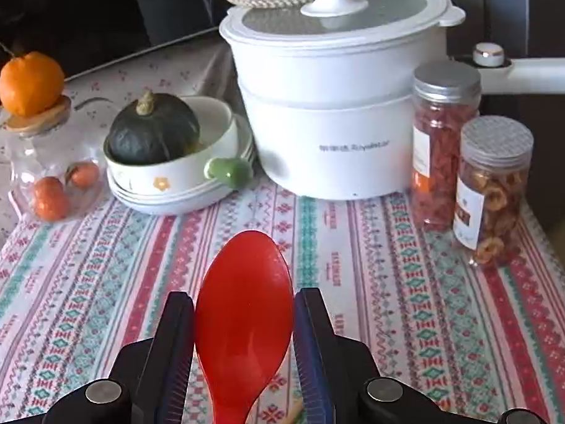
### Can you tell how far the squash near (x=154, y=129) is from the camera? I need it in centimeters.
47.6 centimeters

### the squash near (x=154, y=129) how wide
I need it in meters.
0.098 meters

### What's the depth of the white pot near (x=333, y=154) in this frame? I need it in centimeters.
42.2 centimeters

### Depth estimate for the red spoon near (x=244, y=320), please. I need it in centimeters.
11.7 centimeters

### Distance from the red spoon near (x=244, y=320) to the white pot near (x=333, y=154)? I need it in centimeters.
32.2 centimeters

